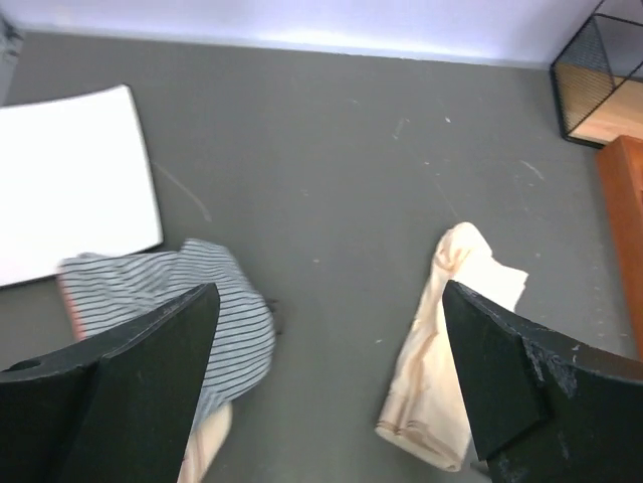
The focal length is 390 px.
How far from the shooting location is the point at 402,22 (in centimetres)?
57.3

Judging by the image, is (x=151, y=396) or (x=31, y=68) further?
(x=31, y=68)

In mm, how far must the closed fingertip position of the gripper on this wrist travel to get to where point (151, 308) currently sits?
247

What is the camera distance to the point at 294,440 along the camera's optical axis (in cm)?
35.2

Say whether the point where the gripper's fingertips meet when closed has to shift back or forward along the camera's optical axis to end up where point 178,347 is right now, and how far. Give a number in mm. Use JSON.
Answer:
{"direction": "back", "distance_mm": 39}

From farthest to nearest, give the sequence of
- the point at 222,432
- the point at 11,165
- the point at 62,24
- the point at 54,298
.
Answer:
the point at 62,24, the point at 11,165, the point at 54,298, the point at 222,432

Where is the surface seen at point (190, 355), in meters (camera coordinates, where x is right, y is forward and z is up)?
(-0.042, 0.119, -0.035)

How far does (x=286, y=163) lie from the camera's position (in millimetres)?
478

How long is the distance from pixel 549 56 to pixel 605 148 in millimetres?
197

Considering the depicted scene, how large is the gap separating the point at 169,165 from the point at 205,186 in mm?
50

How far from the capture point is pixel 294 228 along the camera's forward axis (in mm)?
442

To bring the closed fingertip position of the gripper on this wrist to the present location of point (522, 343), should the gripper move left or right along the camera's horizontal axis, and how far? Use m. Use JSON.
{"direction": "right", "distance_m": 0.043}

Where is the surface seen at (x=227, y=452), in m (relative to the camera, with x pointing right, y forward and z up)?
(-0.086, 0.339, -0.183)

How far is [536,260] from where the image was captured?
47.8 centimetres

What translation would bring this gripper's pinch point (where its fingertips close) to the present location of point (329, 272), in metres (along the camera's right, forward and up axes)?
(0.002, 0.276, -0.013)

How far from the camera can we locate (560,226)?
0.507m

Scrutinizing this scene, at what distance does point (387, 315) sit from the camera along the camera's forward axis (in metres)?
0.416

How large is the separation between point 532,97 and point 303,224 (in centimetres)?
43.7

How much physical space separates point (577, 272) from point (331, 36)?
46.6 cm

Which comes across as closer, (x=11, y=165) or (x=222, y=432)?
(x=222, y=432)

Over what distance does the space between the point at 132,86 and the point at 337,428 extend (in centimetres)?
46.9

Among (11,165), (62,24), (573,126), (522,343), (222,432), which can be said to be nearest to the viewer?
(522,343)

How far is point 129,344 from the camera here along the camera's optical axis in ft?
0.285

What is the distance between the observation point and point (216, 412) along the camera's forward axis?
12.73 inches

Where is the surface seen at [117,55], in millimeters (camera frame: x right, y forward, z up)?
(-276, 511, 245)

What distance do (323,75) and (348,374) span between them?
403mm
